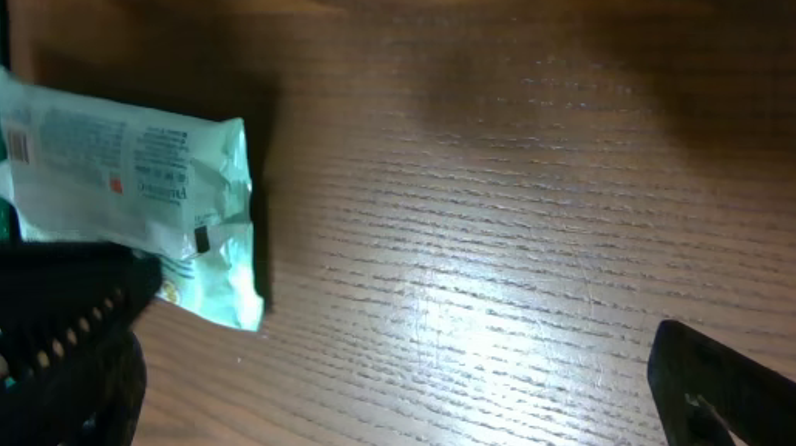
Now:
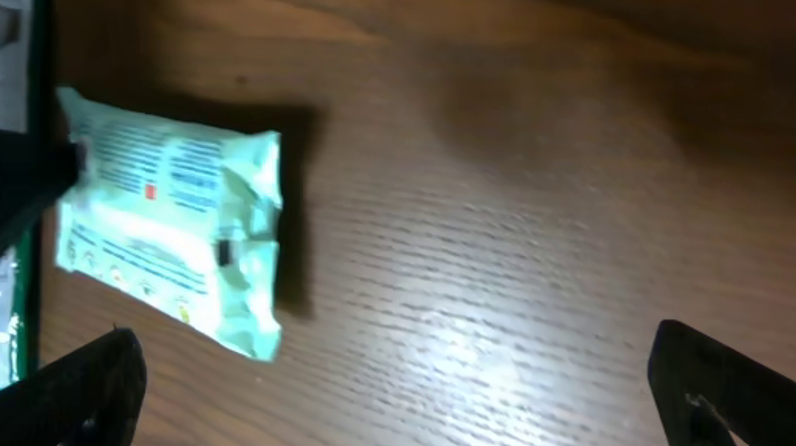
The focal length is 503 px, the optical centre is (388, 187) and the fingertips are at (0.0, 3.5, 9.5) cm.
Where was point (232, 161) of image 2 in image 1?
[200, 152]
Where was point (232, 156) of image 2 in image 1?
[199, 147]
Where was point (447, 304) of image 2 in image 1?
[418, 274]
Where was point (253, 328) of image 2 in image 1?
[237, 302]
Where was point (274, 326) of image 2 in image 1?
[257, 299]
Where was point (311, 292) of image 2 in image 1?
[281, 270]
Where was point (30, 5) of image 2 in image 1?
out of view
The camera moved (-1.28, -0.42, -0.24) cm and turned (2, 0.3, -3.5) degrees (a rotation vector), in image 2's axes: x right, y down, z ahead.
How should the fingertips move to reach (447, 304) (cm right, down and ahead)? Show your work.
In image 1: (418, 274)
Lens distortion: small
Corrected for the turn = (418, 274) rotated by (-2, -0.3, 3.5) degrees = (410, 294)
Shift in x = 410 - 447 = -37 px
Pixels from centre = 410 - 388 = 22 px
Depth = (focal length * move right - pixels from centre * move ahead) / shift = (503 * (-1.28) - 22 * (-0.24)) / (-37) = (-643.84 - (-5.28)) / (-37) = -638.56 / (-37) = 17.3 cm
Right of the camera = (x - centre x) * depth / focal length = (447 - 388) * 17.3 / 503 = 2.0 cm
Down from the camera = (y - centre y) * depth / focal length = (304 - 187) * 17.3 / 503 = 4.0 cm
From the fingertips = (right, down, depth) - fingertips = (2.0, 4.0, 17.3) - (0.0, 3.5, 9.5) = (2.0, 0.5, 7.8) cm
Between the fingers? no
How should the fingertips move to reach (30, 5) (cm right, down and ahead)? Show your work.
In image 1: out of view, so can't triangulate
Estimated depth ≈ 21.9 cm
Right of the camera ≈ -15.8 cm
Down from the camera ≈ -8.1 cm
From the fingertips = (right, down, depth) - fingertips = (-15.8, -8.1, 21.9) - (0.0, 3.5, 9.5) = (-15.8, -11.6, 12.4) cm
Between the fingers? no
